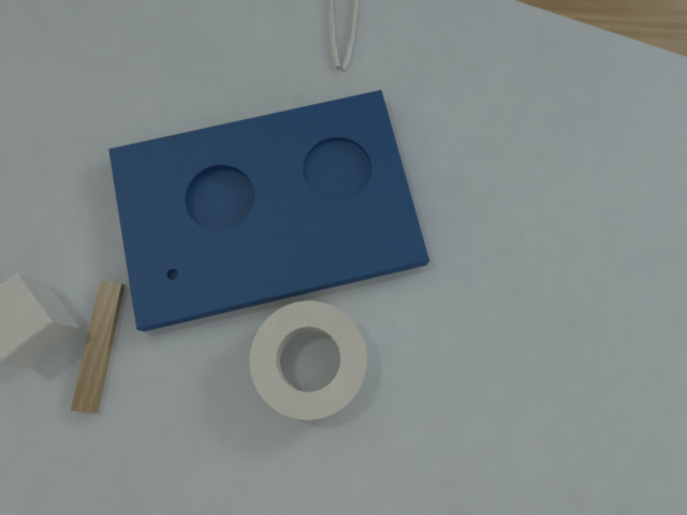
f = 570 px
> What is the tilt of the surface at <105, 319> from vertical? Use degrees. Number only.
90
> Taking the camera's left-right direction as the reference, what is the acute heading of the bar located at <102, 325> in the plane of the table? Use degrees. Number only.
83
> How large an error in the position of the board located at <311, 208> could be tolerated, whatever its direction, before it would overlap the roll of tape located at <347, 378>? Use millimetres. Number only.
7
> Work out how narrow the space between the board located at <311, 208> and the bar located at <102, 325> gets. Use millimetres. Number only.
6
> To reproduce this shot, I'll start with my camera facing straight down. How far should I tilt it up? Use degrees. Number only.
13
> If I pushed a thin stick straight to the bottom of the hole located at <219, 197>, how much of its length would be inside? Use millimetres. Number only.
6
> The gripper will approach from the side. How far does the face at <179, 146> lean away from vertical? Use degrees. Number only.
90
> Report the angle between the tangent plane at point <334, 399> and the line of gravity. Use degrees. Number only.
90
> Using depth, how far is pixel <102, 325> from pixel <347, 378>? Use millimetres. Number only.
132
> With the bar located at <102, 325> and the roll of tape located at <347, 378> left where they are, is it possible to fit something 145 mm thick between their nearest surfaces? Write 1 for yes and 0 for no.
0
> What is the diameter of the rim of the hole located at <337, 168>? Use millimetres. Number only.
38
